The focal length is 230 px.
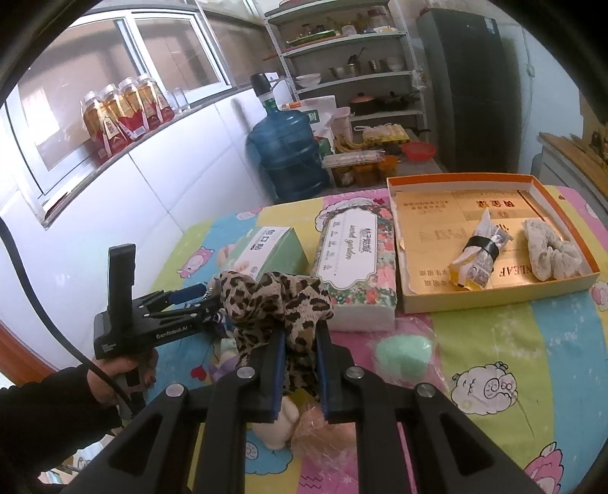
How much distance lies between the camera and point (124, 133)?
13.82 inches

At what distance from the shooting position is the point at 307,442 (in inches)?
5.59

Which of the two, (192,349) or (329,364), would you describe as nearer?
(329,364)

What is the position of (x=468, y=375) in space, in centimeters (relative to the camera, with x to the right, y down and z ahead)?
(15.2, 10.0, 15.3)

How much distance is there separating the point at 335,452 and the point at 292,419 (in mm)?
44

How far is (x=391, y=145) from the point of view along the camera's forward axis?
111.1 cm

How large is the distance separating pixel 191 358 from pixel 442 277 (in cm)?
32.8

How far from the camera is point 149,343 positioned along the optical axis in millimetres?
184

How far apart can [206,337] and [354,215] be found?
0.812 feet

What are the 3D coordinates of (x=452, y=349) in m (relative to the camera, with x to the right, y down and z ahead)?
(0.143, 0.079, 0.176)

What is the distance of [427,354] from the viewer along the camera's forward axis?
15.1cm

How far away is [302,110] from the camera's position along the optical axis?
106.0 centimetres

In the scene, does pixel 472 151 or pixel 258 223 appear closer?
pixel 258 223

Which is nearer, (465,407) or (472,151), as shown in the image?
(465,407)

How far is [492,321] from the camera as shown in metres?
0.17

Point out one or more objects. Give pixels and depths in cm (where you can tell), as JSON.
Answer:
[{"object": "leopard scrunchie", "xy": [277, 300], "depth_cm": 11.2}, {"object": "mint sponge", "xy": [402, 353], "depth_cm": 16.4}, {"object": "pale scrunchie", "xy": [550, 250]}, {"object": "floral tissue pack", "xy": [353, 262], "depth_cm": 21.3}, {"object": "taped packet", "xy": [478, 250], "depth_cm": 19.5}]

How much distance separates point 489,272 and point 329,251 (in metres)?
0.17

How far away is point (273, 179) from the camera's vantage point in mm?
1008
